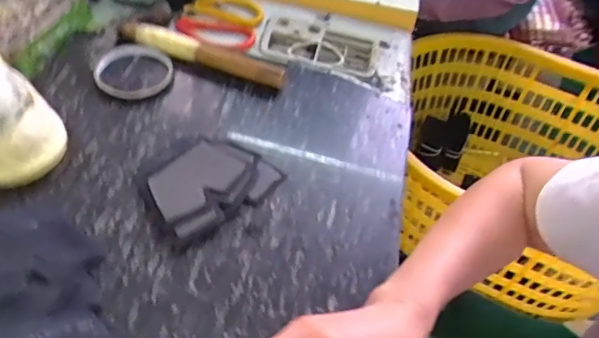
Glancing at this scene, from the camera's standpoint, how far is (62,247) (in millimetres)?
391

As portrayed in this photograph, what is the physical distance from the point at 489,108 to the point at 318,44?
66.1 cm

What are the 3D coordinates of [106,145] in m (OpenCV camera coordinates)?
(-0.184, -0.022, 0.478)

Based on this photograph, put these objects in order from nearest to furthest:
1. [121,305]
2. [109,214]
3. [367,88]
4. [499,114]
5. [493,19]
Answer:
[121,305]
[109,214]
[367,88]
[493,19]
[499,114]

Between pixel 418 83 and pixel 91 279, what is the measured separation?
90.3 cm

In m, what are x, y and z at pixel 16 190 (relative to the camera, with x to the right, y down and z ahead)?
(-0.245, 0.019, 0.434)

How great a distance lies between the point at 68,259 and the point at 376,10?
0.497 m

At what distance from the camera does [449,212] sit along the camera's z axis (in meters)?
0.437

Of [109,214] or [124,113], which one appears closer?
[109,214]

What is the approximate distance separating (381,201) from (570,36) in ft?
2.957

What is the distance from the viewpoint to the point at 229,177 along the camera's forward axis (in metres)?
0.457

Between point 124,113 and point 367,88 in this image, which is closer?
point 124,113

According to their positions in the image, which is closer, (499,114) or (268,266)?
(268,266)

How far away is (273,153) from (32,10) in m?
0.321

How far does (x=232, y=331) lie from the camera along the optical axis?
0.384 meters

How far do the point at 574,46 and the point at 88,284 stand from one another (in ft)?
3.698

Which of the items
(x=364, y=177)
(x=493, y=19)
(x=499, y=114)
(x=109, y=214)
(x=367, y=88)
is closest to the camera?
(x=109, y=214)

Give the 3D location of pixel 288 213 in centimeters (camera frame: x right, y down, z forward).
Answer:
(-1.0, 4.1, 46.0)

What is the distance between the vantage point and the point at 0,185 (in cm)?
43.0

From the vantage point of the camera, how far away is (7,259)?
1.178 ft

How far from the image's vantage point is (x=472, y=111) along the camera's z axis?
3.847ft

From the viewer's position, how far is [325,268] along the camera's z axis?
43.1 cm

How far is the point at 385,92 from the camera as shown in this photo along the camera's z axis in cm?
61.3
